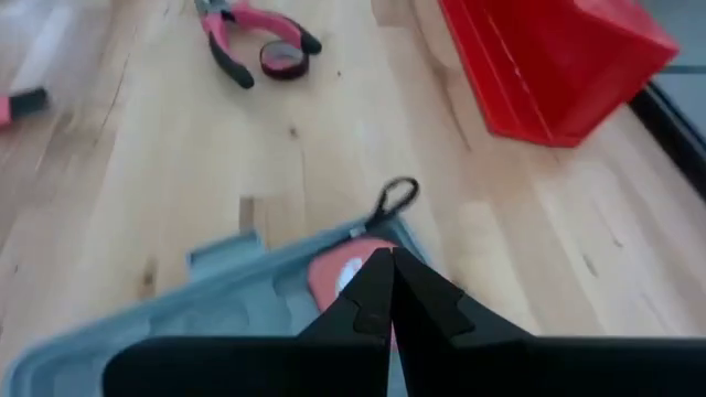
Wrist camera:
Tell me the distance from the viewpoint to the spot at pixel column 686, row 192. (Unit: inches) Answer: 11.3 inches, roughly.
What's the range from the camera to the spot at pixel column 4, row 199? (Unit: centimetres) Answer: Around 22.4 centimetres.
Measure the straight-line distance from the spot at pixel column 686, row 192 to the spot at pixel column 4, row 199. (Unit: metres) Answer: About 0.494 metres, straight-line.
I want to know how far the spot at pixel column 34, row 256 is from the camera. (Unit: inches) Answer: It's about 8.1 inches away.
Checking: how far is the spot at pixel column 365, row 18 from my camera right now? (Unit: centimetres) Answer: Somewhere near 38.1 centimetres.
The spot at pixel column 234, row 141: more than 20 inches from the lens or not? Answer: No
